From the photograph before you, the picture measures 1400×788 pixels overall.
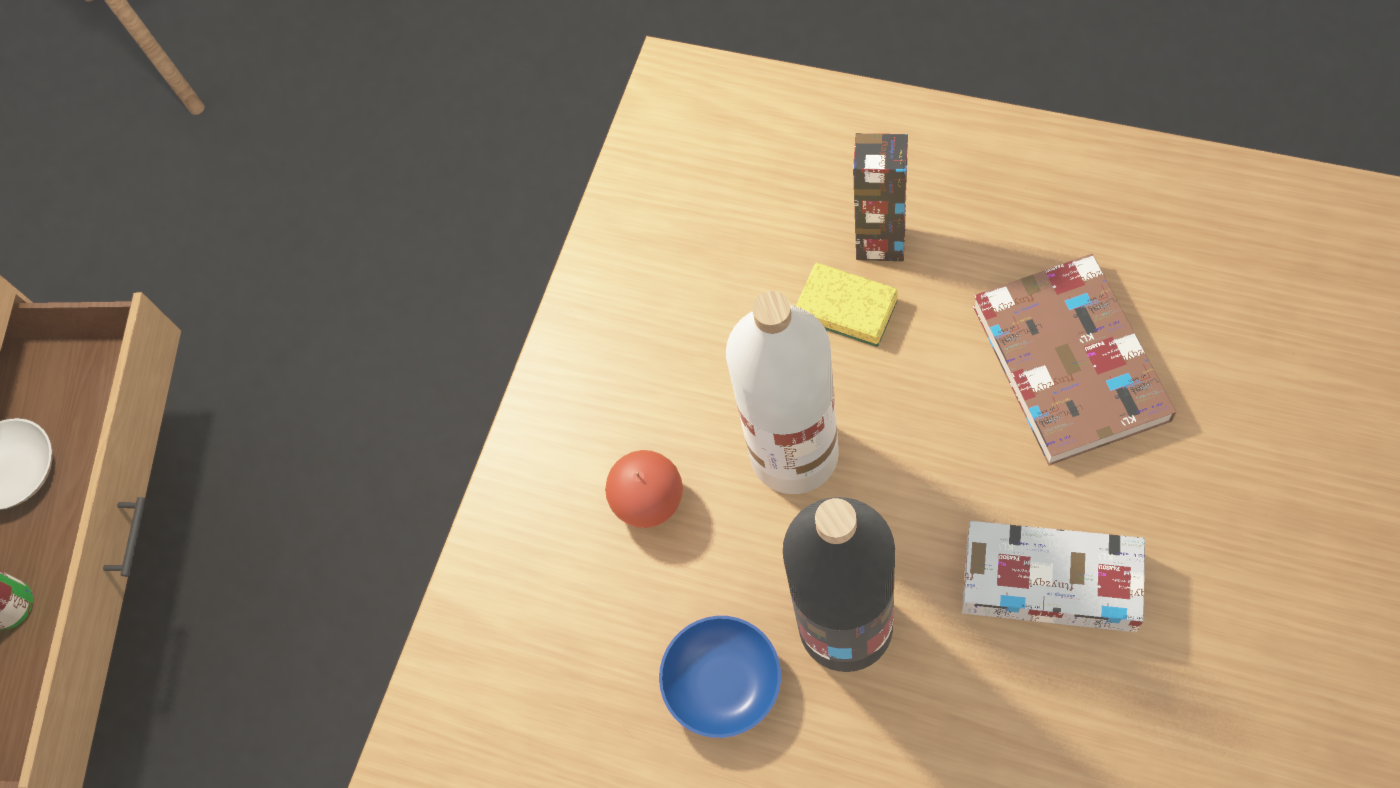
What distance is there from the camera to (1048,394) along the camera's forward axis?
1.349 metres

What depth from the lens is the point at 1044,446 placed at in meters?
1.342

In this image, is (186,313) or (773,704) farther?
(186,313)

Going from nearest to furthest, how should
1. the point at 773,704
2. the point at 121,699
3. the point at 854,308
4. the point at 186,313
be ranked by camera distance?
1. the point at 773,704
2. the point at 854,308
3. the point at 121,699
4. the point at 186,313

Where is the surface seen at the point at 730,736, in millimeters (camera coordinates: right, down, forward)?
(27, 306, 1250)

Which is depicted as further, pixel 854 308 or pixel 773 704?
pixel 854 308

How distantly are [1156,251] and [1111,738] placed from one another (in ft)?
1.631

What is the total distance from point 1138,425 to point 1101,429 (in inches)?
1.36

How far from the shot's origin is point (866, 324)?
4.597 feet

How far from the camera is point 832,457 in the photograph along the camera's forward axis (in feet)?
4.387

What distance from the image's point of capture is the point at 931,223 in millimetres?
1468

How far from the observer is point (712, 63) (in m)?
1.585

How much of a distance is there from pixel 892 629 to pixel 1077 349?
0.333 m

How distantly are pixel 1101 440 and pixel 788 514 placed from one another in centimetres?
30.7

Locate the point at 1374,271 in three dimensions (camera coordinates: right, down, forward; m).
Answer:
(0.669, -0.121, 1.387)

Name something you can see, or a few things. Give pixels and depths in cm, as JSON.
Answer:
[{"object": "bottle", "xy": [841, 582], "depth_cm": 106.3}, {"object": "book", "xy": [1072, 359], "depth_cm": 136.1}]

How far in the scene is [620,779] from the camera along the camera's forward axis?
127.4 cm

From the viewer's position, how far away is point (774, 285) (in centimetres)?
146.1
